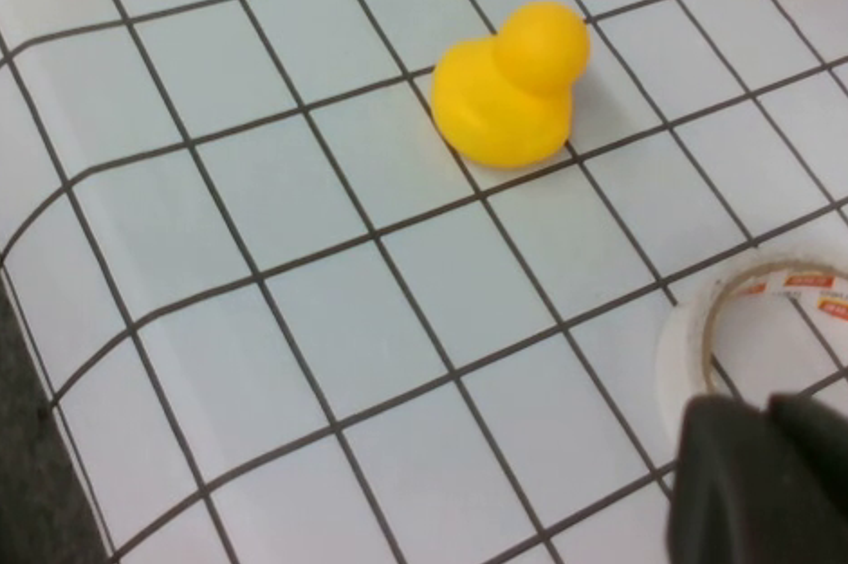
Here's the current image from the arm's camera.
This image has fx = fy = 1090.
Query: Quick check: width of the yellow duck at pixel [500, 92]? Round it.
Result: 5cm
